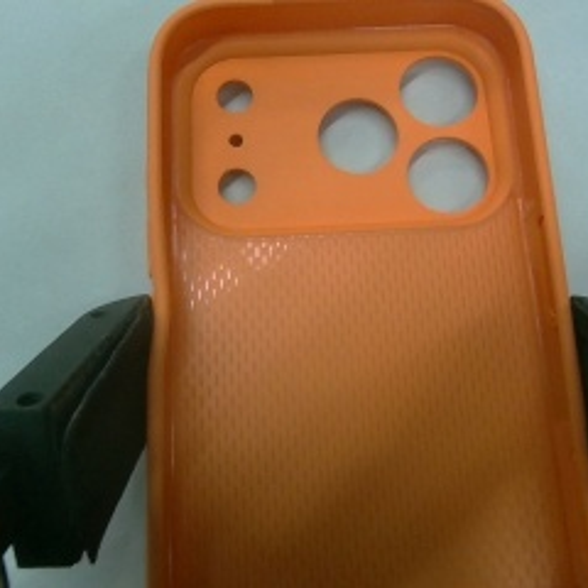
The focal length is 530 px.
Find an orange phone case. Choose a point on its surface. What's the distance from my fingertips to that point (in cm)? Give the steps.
Where the fingertips would meet: pixel (352, 329), depth ≈ 11.4 cm
Orange phone case: pixel (368, 459), depth ≈ 8.7 cm
Ahead = object depth - fingertip depth = 8.7 - 11.4 = -2.7 cm
Right of the fingertips ≈ 0.1 cm
Down from the fingertips ≈ 2.0 cm
Distance = √(ahead² + right² + down²) = √((-2.7)² + 0.1² + 2.0²) = 3.4 cm
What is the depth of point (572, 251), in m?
0.111
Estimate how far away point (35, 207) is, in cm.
11.3
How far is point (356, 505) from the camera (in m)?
0.086
